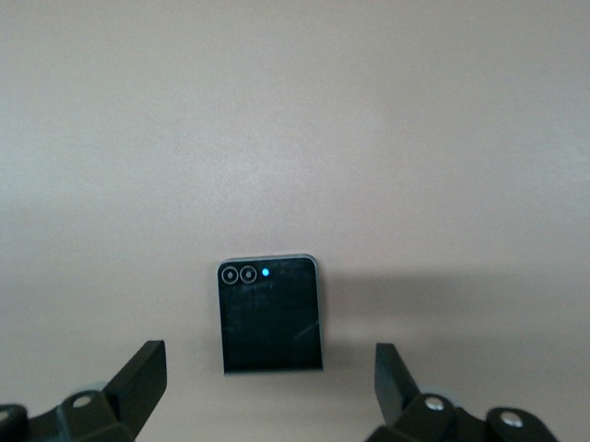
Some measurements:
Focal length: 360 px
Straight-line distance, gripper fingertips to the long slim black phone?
approximately 0.095 m

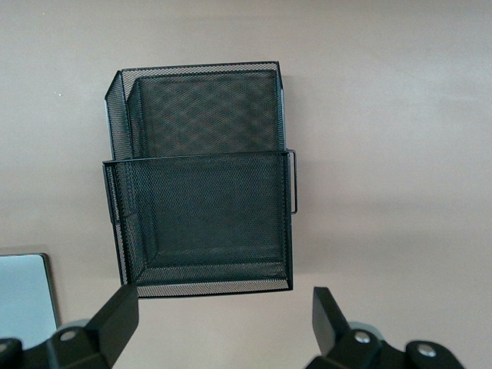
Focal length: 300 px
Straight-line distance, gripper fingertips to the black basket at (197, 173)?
approximately 0.395 m

